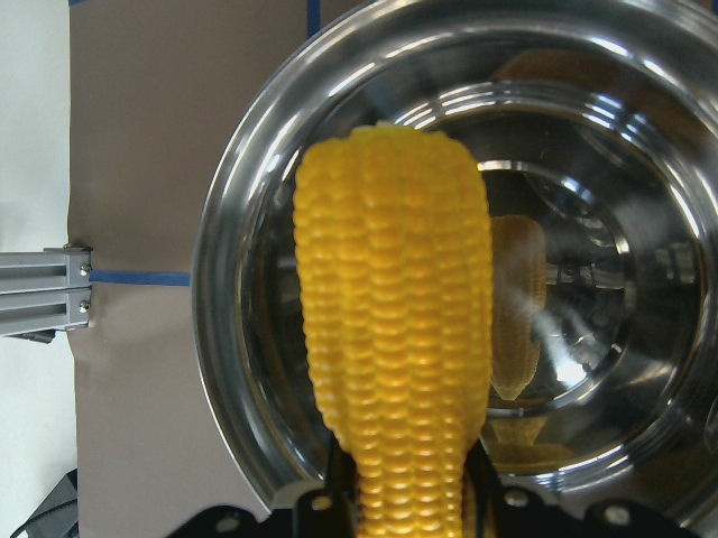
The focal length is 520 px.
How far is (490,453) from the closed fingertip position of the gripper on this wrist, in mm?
137

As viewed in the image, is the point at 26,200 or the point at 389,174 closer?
the point at 389,174

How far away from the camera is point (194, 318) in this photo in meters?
0.235

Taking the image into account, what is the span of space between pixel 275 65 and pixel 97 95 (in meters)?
0.172

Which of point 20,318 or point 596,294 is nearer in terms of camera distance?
point 596,294

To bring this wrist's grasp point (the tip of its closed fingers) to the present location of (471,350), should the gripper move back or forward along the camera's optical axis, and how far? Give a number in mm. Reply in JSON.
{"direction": "back", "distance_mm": 27}

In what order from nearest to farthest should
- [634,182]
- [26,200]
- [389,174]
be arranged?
[389,174], [634,182], [26,200]

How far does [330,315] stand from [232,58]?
31.0 centimetres

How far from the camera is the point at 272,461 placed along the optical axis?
23.1 cm

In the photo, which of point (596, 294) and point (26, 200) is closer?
point (596, 294)

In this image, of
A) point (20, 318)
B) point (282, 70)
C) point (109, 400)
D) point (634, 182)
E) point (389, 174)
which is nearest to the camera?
point (389, 174)

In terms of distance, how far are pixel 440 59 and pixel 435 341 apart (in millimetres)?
135

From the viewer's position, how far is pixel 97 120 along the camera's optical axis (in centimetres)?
43.1

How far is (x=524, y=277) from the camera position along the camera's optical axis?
273mm

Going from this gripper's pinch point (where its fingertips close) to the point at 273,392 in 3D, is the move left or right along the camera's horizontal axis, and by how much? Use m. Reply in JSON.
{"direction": "left", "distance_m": 0.055}

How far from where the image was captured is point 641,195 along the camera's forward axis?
24.0cm

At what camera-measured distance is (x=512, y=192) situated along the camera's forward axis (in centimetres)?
27.1

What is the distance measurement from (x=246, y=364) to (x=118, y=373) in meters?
0.251

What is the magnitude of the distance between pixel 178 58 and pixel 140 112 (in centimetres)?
5.4

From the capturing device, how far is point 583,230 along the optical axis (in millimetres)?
264

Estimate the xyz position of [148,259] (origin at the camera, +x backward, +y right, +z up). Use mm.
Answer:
(-417, -173, 7)

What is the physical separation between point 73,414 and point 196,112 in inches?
11.94

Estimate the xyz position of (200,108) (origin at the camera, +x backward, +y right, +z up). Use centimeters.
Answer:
(-39.0, -12.3, 12.1)

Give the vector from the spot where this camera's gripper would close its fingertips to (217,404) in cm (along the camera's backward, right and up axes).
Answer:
(-6.9, -7.7, -0.2)

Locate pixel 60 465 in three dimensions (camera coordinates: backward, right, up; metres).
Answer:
(-0.493, -0.290, -0.189)

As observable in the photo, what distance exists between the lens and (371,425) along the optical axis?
0.131 meters

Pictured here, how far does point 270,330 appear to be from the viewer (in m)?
0.256
